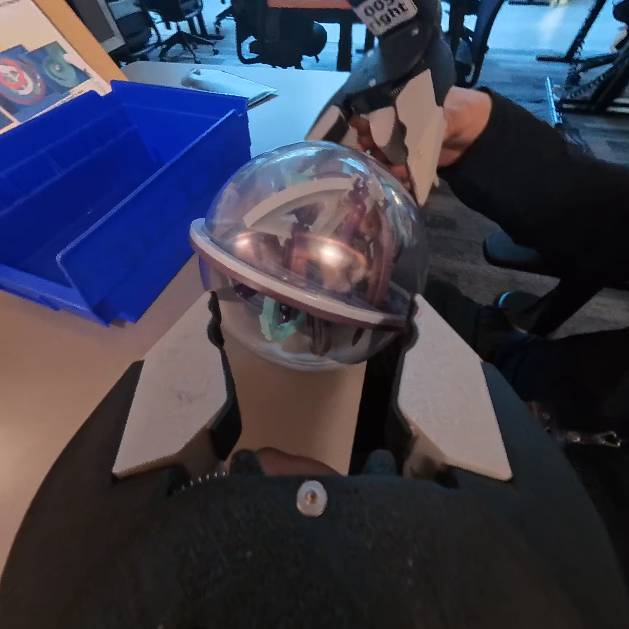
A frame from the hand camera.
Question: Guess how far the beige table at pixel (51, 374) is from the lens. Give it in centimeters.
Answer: 24.3 cm, roughly.

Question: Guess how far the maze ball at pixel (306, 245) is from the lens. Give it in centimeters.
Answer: 12.5 cm, roughly.

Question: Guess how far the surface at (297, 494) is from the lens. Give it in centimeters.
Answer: 5.1 cm, roughly.

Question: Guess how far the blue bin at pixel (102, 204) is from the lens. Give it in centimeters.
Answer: 37.5 cm, roughly.

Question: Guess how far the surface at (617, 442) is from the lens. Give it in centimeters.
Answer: 22.6 cm, roughly.

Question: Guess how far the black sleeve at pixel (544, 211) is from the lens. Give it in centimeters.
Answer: 30.1 cm, roughly.

